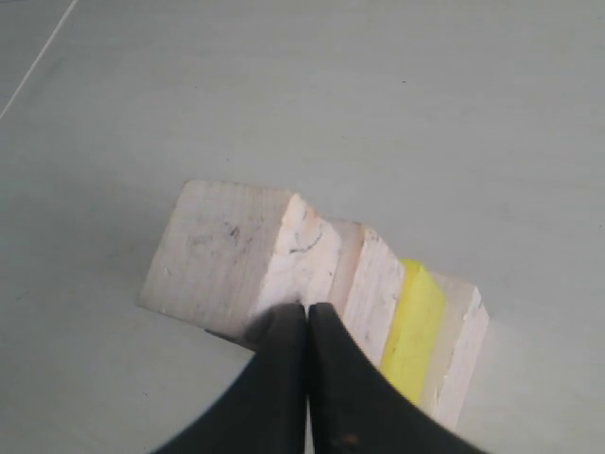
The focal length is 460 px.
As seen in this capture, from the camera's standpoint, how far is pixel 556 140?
1.104 feet

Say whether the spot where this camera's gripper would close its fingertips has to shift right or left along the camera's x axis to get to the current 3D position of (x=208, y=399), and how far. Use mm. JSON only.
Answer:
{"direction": "left", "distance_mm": 75}

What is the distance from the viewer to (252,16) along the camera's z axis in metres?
0.555

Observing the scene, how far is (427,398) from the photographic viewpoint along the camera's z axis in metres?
0.227

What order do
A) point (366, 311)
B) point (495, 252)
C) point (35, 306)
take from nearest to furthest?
point (366, 311)
point (495, 252)
point (35, 306)

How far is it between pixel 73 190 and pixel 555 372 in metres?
0.522

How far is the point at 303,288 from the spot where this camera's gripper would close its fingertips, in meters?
0.019

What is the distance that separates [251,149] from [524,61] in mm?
251

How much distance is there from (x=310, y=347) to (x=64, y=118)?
0.644m

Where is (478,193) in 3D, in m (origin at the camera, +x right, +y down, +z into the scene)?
(0.131, -0.012, 0.345)

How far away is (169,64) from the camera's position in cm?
58.7

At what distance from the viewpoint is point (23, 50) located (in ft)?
2.545

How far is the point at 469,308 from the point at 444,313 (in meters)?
0.012

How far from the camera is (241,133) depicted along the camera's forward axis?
481mm

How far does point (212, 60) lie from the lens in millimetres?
553

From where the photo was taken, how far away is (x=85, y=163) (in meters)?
0.573

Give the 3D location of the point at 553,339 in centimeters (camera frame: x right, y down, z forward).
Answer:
(15.3, 7.9, 28.6)

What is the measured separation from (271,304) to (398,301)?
0.083 metres

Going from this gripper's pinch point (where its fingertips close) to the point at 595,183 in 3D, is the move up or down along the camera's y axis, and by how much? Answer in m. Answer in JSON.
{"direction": "up", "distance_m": 0.051}

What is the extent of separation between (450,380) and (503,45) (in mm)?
284

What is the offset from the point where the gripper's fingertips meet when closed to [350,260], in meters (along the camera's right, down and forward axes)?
(0.014, -0.017, 0.031)

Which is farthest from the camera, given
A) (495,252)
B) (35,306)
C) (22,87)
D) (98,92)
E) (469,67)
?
(22,87)

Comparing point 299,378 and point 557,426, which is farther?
point 557,426

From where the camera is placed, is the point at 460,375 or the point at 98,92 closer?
the point at 460,375

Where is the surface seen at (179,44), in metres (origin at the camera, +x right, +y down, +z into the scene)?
(-0.155, -0.209, 0.596)

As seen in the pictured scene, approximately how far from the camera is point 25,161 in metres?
0.632

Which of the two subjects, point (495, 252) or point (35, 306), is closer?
point (495, 252)
